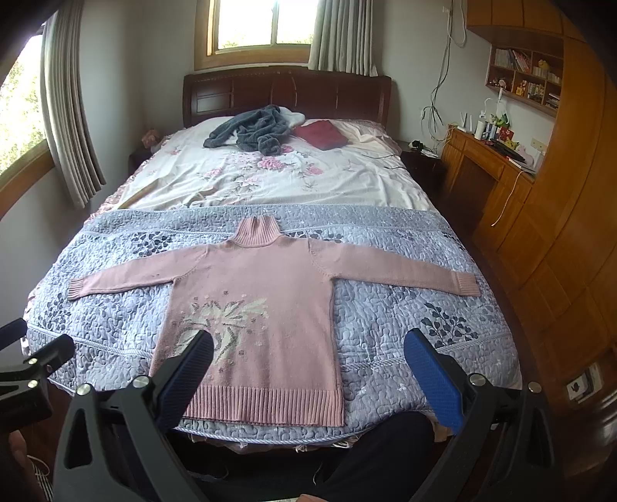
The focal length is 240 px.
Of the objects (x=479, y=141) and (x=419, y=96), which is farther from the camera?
(x=419, y=96)

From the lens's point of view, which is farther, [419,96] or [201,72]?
[419,96]

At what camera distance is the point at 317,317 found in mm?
540

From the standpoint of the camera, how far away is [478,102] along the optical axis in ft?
5.111

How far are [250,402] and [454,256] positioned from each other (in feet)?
2.507

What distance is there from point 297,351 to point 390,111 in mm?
2215

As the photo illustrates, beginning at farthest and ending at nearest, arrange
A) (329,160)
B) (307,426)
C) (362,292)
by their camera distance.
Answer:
1. (329,160)
2. (362,292)
3. (307,426)

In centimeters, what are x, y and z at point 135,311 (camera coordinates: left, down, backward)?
(47.2, 13.2, -50.9)

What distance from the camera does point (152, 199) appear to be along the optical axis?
90.2cm

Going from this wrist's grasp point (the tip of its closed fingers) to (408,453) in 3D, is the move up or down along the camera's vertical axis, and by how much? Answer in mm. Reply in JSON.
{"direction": "down", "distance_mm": 300}

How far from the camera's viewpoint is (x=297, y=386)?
434 millimetres

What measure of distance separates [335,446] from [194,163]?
1420mm

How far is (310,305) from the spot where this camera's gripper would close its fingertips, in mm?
445

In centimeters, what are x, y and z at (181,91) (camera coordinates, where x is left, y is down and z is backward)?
(114.7, -154.4, -148.0)

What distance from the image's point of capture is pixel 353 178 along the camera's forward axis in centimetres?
108.4

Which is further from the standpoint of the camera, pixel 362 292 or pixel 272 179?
pixel 272 179

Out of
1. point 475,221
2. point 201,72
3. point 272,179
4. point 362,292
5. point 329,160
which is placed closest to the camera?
point 362,292

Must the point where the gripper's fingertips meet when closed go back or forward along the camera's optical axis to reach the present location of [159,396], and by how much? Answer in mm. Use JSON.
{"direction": "back", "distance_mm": 62}

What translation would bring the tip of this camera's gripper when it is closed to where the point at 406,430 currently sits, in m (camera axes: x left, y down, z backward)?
(-0.182, 0.276, -0.202)

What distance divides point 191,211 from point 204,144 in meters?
0.789

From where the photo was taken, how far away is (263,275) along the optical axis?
0.648 metres

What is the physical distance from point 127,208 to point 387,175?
4.338 ft

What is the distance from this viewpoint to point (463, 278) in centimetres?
64.8

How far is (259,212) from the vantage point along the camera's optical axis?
0.886 meters

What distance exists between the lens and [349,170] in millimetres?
1159

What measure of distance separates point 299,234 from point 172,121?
76.84 inches

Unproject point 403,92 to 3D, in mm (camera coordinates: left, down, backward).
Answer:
(-877, -1571, -1643)
